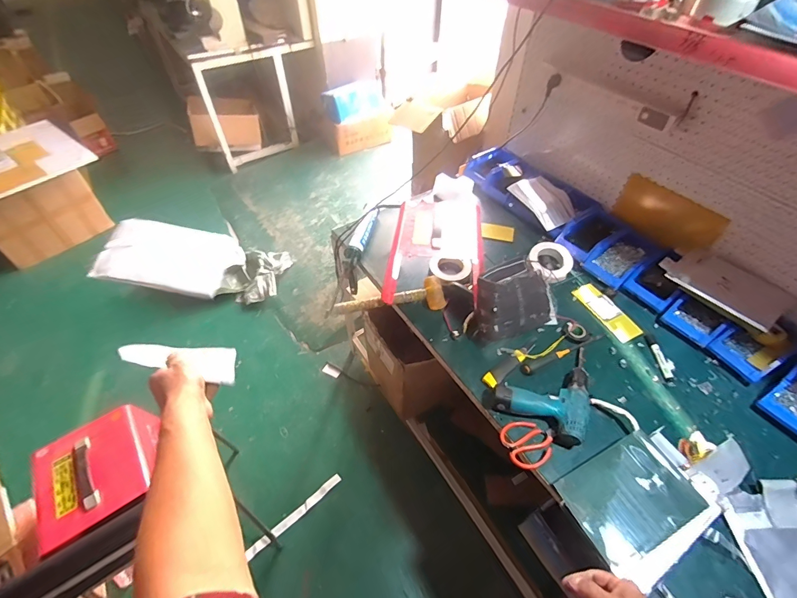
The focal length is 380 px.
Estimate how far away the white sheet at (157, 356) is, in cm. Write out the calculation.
Edges: (119, 356), (236, 361)
Actual size ≈ 18.1 cm
Apparent size = sqrt((236 - 119)^2 + (361 - 356)^2) = 117 px
Distance = focal length * actual size / apparent size = 380 * 18.1 / 117 = 58.8 cm
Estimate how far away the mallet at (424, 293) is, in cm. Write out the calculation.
Edges: (333, 306), (447, 302)
Actual size ≈ 31.1 cm
Apparent size = sqrt((447 - 333)^2 + (306 - 302)^2) = 114 px
Distance = focal length * actual size / apparent size = 380 * 31.1 / 114 = 103.7 cm
